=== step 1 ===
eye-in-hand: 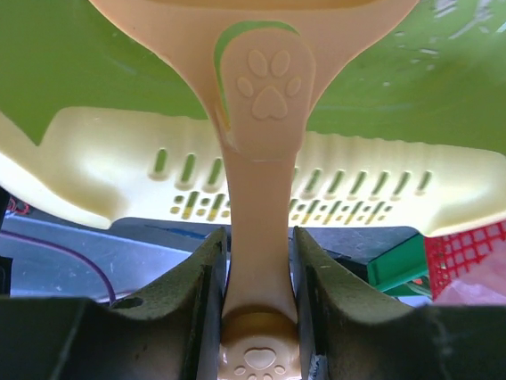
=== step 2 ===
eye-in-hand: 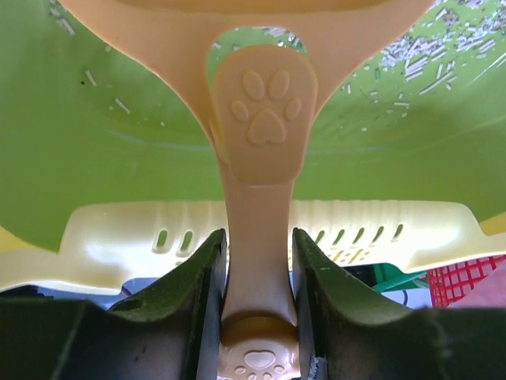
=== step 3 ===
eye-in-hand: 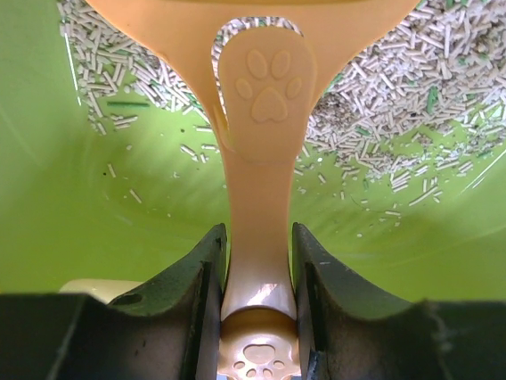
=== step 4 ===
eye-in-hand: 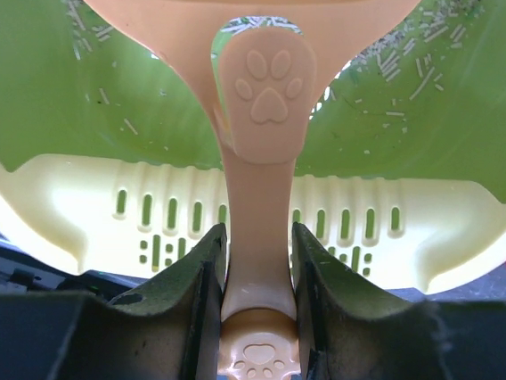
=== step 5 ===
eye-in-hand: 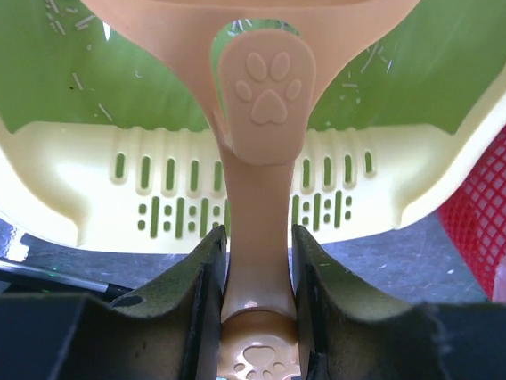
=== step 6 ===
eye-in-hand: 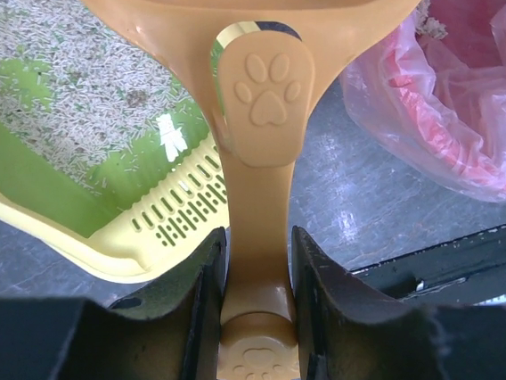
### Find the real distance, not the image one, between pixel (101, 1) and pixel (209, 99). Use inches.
About 1.3in.

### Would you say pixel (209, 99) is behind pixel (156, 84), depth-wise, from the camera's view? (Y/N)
N

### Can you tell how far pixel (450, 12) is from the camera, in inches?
I'd say 14.2in.

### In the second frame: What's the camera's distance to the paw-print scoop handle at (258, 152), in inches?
It's roughly 3.8in from the lens.

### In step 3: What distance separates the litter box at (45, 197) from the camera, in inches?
Its depth is about 6.9in.

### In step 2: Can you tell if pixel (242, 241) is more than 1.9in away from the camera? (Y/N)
Y

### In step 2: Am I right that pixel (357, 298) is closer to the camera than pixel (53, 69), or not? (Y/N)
Y

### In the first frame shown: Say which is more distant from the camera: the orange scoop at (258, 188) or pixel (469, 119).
Pixel (469, 119).

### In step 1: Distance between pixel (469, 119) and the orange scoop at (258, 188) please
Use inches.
~6.8in

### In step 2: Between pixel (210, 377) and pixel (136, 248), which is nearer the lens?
The closer one is pixel (210, 377).

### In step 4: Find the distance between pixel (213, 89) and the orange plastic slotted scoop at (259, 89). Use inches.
Around 0.5in.

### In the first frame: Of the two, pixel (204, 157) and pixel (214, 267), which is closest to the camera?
I'd say pixel (214, 267).

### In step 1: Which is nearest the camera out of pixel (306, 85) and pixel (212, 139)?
Pretty sure it's pixel (306, 85).

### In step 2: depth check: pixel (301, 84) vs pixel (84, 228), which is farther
Pixel (84, 228) is the farther one.

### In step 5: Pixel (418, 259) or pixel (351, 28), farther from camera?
Pixel (418, 259) sits farther back.

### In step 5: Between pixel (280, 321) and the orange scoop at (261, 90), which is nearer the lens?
The orange scoop at (261, 90), by the look of it.

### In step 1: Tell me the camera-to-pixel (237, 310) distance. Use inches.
Pixel (237, 310) sits about 4.6in away.

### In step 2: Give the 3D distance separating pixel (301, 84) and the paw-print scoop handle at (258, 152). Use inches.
Roughly 0.9in in a straight line.

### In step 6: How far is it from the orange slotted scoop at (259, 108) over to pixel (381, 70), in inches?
Somewhere around 5.4in.

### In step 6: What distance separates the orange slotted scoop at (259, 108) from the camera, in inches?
I'd estimate 3.4in.

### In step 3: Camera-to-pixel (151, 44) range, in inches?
About 3.5in.

